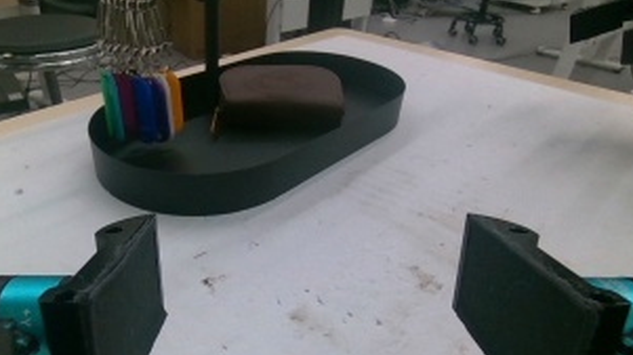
Against the black oval tray at column 196, row 175, is the brown pouch at column 276, row 97 down or up in the picture?
up
Does the black oval tray at column 196, row 175 need to be pushed right or left to be horizontally centred in the photo?
right
